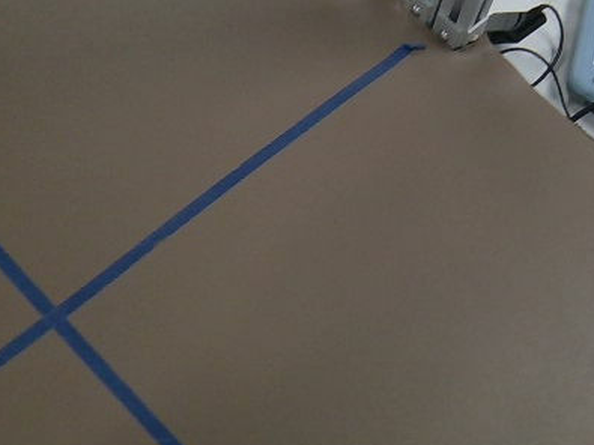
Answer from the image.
**Check whether the distance from the camera to the surface at (x=181, y=247) exceeds 0.2 m.**
Yes.

**Between the surface at (x=193, y=78) and the surface at (x=411, y=187), how far is it?**
0.186 m.

**Let me know the depth of the surface at (x=411, y=187).**
0.524 m.

**How far into the scene is the surface at (x=146, y=311), counting from the camera?**
0.470 m.

**How much is the distance from the surface at (x=119, y=441) to the surface at (x=181, y=247)?**
0.134 m.

**I want the one farther from the camera, the surface at (x=119, y=441) or the surface at (x=193, y=78).**
The surface at (x=193, y=78).

